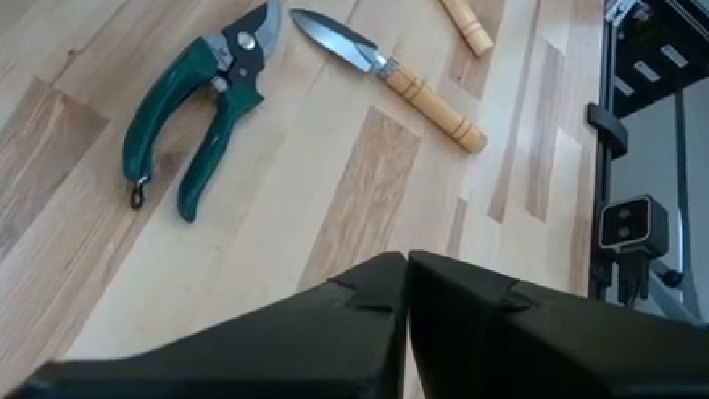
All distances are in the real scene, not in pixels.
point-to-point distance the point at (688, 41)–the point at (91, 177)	77.5 centimeters
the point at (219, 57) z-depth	31.1 centimeters
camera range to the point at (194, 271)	27.4 centimeters
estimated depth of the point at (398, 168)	37.0 centimeters
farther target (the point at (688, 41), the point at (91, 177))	the point at (688, 41)
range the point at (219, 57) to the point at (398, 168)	14.1 centimeters
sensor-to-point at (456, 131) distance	40.1 centimeters
